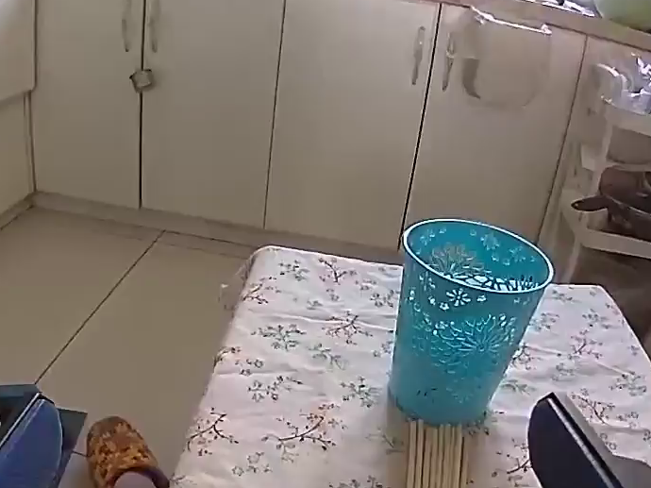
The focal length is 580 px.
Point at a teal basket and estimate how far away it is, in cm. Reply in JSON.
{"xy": [471, 288], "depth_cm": 42.9}
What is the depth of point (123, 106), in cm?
151.7
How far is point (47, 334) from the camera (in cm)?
121.4
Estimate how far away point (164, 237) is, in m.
1.662
